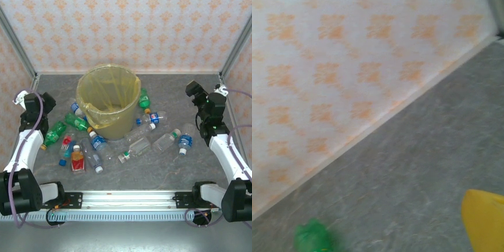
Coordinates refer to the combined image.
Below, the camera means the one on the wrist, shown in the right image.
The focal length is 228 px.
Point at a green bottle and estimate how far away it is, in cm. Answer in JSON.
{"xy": [313, 241], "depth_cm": 36.9}
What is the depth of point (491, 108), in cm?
36.5
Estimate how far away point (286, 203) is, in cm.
56.7
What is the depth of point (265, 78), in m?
0.457
